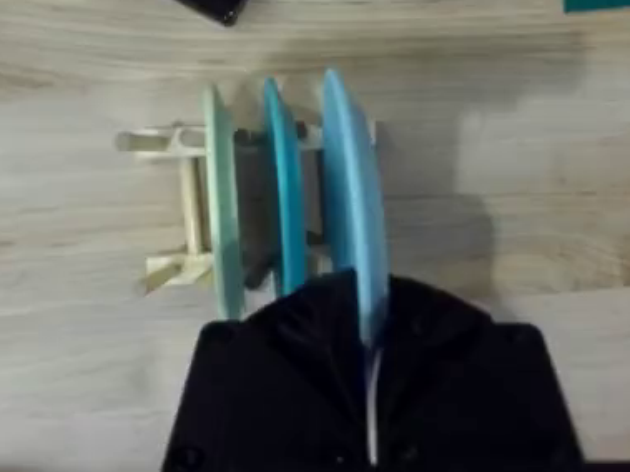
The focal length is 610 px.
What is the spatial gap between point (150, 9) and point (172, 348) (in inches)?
7.34

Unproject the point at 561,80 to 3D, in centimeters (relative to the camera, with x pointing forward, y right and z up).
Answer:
(33.0, 13.7, 8.7)

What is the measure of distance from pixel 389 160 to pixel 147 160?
13.3 cm

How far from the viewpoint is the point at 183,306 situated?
1.149 ft

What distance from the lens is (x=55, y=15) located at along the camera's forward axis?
33.6cm

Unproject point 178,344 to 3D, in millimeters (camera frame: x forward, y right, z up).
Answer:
(353, -77, -62)

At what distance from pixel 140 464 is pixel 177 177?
6.63 inches

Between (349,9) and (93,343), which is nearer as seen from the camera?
(349,9)

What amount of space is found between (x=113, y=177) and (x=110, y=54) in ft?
0.216

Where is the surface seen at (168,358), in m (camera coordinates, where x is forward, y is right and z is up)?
(0.354, -0.083, -0.070)

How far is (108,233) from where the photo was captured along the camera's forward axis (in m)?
0.348

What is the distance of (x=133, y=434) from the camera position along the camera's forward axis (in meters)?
0.359

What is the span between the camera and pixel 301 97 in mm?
335

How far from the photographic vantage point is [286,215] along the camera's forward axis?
0.230 metres

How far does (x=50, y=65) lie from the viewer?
339 mm

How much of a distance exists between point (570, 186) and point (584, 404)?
0.427 feet

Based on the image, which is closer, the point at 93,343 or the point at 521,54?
the point at 521,54

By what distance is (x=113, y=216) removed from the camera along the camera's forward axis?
1.137ft

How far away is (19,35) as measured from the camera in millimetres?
338

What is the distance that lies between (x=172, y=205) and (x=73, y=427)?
14.1 cm
